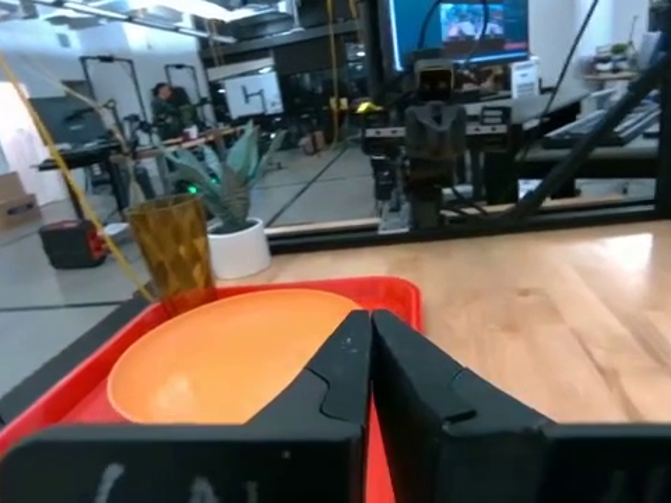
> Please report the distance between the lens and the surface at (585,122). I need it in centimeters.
101.0 cm
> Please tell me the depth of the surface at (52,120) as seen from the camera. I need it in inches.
180.8 in
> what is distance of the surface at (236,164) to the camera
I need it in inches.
27.3 in
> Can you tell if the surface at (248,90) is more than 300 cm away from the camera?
Yep
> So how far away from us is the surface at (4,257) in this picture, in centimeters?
465.8 cm
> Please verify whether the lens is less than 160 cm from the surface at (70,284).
Nope
